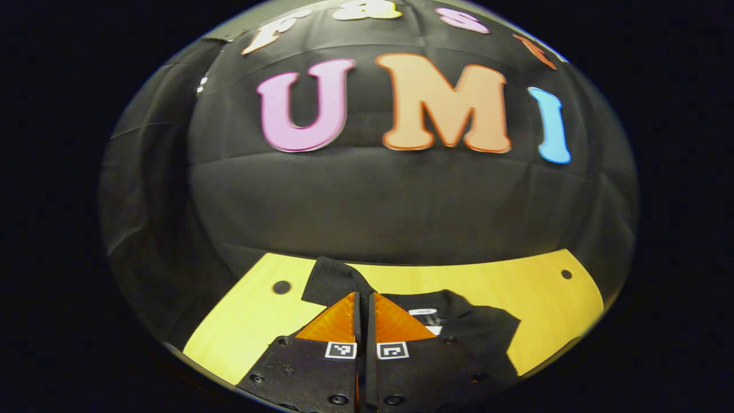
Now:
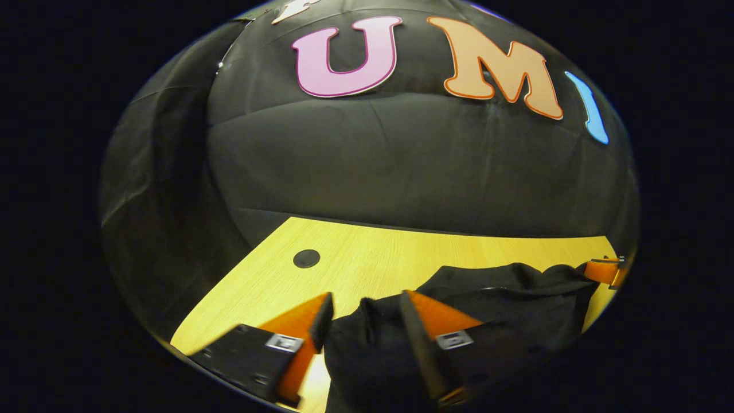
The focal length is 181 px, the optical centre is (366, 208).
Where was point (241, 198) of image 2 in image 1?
[224, 234]
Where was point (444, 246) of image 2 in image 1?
[388, 276]
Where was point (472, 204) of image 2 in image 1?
[416, 239]
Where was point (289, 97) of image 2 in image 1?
[258, 146]
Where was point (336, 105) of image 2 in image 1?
[296, 160]
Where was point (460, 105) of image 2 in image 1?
[400, 156]
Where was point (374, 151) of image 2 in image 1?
[328, 201]
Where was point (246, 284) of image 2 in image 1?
[239, 309]
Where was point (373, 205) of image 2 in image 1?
[332, 243]
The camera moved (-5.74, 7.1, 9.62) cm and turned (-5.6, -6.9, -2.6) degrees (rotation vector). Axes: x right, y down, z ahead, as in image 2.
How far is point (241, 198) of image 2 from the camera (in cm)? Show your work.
Match in image 1: (224, 234)
Lens distortion: too large to triangulate
Depth ≈ 50.9 cm
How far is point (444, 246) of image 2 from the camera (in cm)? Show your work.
Match in image 1: (388, 276)
Lens distortion: too large to triangulate
Depth ≈ 35.0 cm
